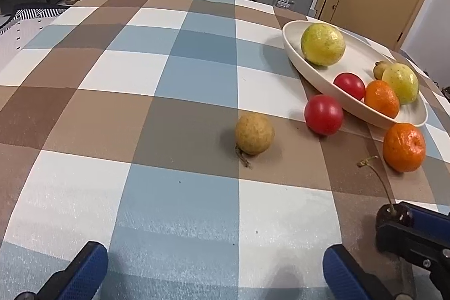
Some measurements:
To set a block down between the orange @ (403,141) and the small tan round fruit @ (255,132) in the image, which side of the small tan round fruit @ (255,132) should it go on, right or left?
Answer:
Right.
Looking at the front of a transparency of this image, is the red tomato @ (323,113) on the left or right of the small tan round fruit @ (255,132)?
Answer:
Right.
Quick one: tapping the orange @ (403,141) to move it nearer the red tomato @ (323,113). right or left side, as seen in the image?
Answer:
Right.
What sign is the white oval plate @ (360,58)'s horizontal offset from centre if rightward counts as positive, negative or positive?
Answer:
Positive.
